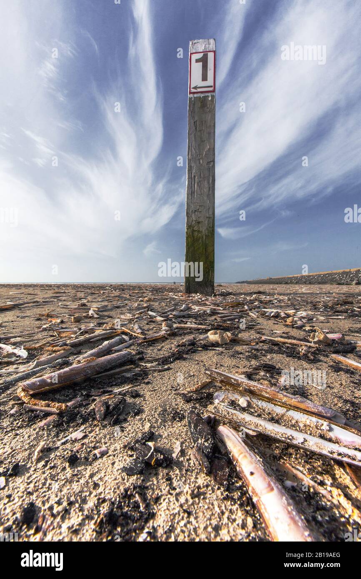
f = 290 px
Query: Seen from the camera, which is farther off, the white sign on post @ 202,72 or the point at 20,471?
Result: white sign on post @ 202,72
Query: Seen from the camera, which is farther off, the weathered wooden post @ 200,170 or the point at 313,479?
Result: weathered wooden post @ 200,170
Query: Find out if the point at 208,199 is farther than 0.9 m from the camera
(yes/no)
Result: Yes.
